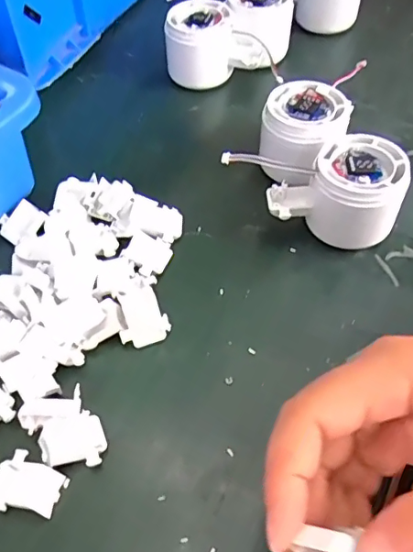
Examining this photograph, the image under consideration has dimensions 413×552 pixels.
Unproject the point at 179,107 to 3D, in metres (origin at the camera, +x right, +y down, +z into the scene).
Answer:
(-0.023, -0.143, 0.452)

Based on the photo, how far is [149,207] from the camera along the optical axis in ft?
1.167

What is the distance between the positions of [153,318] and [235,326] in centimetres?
5.0

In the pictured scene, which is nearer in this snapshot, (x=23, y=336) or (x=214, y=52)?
(x=23, y=336)

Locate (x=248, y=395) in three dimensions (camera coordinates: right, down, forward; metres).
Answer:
(0.023, 0.067, 0.286)

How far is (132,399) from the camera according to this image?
0.930ft

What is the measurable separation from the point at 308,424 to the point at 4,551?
6.52 inches

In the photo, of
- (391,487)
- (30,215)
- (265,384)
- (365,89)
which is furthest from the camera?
(365,89)

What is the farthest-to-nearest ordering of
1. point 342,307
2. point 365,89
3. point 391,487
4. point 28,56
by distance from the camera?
point 365,89, point 28,56, point 342,307, point 391,487

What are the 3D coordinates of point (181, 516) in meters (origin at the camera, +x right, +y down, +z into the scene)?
(-0.012, 0.118, 0.247)

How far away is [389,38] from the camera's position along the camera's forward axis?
50.7 centimetres

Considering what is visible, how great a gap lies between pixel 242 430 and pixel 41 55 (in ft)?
1.157

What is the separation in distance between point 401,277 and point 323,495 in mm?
184

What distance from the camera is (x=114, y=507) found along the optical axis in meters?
0.251

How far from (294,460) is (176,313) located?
0.152 m

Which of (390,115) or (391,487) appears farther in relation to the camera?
(390,115)

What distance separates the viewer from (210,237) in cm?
35.9

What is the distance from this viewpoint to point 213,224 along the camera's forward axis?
14.47 inches

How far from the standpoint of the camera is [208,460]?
0.264m

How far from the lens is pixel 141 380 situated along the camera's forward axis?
29.1 centimetres

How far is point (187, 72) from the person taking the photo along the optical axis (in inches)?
17.85

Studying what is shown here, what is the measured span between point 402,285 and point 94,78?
0.326m
